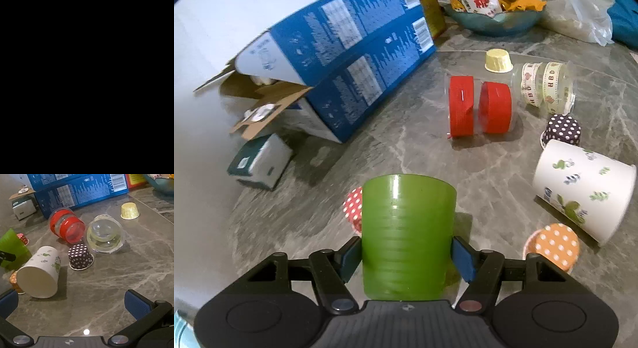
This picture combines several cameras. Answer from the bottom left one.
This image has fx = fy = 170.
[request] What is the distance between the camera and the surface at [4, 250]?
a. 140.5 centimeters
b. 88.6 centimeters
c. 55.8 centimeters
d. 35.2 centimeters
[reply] d.
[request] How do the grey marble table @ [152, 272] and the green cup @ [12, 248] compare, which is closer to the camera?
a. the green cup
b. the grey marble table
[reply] b.
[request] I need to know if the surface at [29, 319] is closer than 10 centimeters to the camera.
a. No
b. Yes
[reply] a.
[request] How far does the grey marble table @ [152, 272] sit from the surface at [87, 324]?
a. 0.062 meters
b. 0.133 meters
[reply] b.
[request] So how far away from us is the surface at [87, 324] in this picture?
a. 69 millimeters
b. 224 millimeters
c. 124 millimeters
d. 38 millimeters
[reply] b.
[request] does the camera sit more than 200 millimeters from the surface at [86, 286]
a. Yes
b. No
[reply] a.
